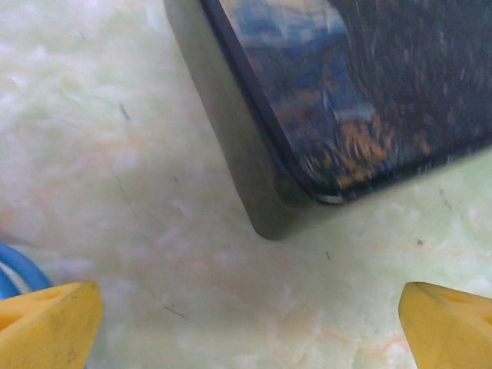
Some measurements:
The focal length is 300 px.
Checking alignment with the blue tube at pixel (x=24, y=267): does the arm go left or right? Left
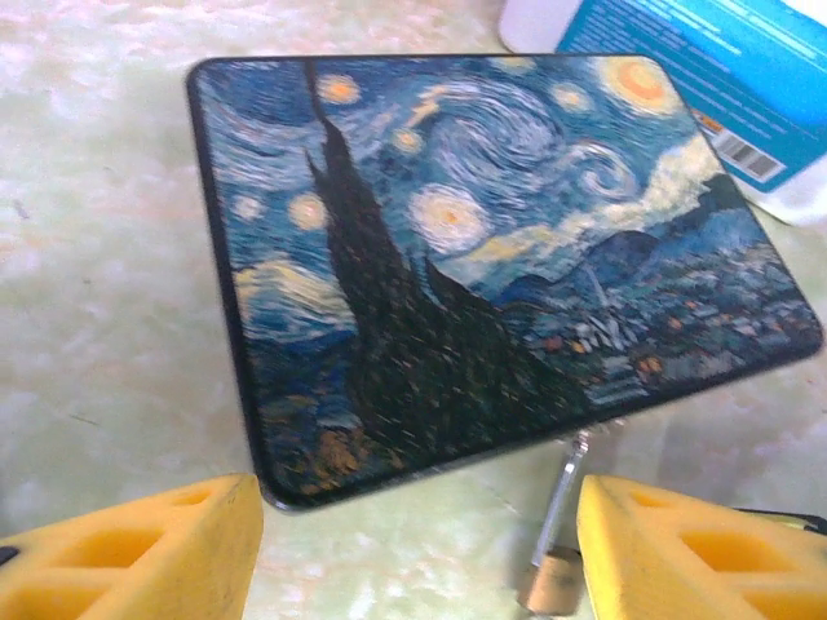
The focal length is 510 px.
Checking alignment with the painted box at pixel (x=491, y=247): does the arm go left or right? Right
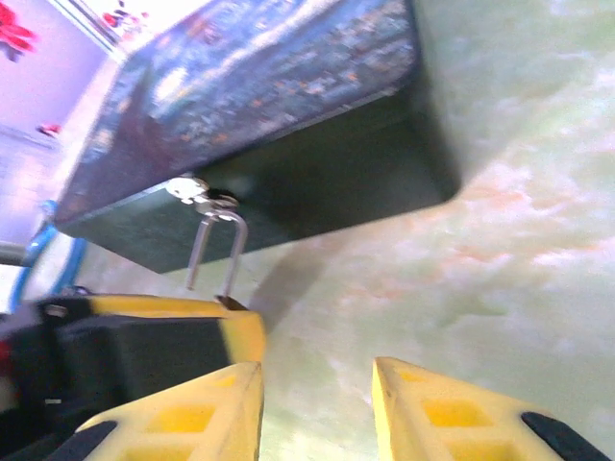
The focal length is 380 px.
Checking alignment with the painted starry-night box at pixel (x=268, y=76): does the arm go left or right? Left
